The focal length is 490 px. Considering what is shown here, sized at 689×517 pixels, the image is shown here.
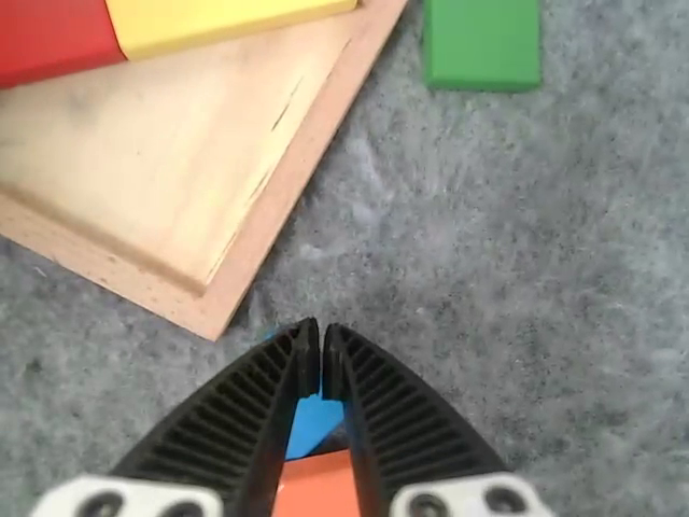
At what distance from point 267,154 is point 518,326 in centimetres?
10.3

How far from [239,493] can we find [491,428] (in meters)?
0.115

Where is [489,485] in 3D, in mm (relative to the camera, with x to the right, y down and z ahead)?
(23, 35, 75)

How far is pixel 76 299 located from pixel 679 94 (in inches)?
8.52

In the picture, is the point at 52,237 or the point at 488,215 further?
the point at 488,215

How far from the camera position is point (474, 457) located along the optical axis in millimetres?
84

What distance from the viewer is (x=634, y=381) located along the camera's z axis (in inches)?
6.84

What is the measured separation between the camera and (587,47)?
171 millimetres

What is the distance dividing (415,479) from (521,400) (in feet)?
0.336

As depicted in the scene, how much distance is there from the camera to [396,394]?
10.1 cm

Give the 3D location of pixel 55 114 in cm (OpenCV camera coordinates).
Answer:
(-8.7, -4.2, 15.0)

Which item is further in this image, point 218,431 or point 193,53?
point 193,53

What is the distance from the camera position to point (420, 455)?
0.278ft

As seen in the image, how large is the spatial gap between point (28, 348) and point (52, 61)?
8.6 centimetres

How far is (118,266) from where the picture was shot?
14.9 centimetres

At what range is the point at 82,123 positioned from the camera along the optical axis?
0.498ft

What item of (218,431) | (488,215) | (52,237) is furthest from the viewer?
(488,215)

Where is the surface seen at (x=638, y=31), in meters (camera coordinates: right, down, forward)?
(0.106, -0.078, 0.173)

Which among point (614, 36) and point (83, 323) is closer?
point (83, 323)

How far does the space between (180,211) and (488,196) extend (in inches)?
4.01

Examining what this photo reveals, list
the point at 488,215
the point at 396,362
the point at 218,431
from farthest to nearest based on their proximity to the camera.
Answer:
the point at 488,215 → the point at 396,362 → the point at 218,431

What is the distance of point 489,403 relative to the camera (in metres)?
0.167

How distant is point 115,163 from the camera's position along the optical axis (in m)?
0.153
